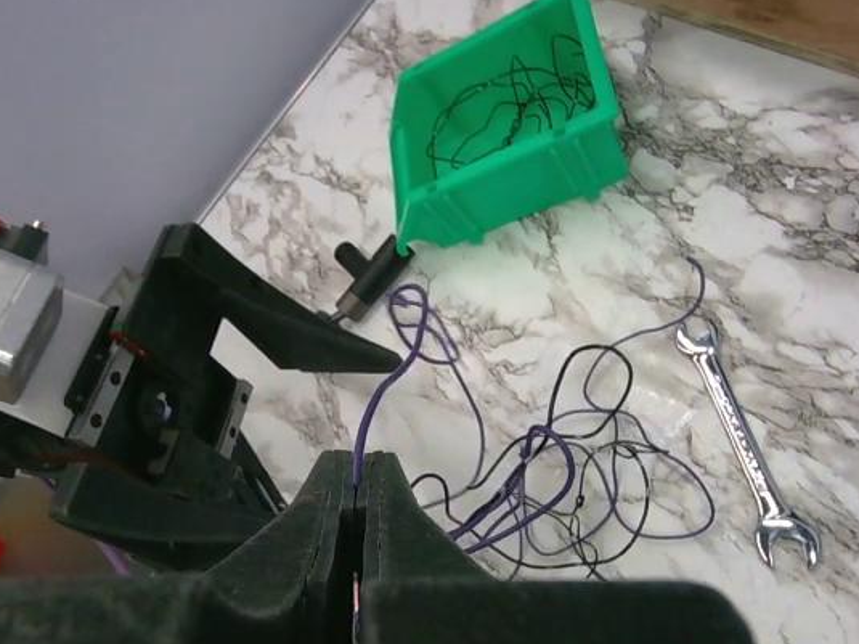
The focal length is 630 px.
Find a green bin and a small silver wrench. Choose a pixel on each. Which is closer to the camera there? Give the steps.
Green bin: at (511, 163), depth ≈ 39.7 cm
Small silver wrench: at (779, 524), depth ≈ 32.7 cm
Compare the depths: 32.7 < 39.7
Answer: small silver wrench
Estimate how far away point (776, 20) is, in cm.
39.7
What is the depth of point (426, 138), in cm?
50.2
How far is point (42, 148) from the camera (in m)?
0.62
